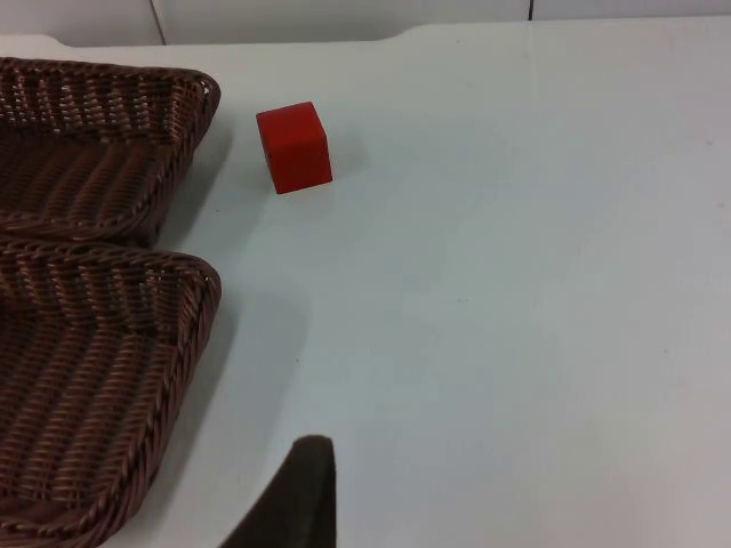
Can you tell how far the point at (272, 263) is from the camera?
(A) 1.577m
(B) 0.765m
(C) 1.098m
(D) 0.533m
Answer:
D
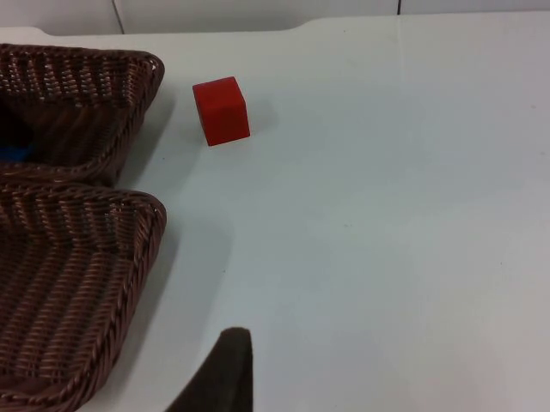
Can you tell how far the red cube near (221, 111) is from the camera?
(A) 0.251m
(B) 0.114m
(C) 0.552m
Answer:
C
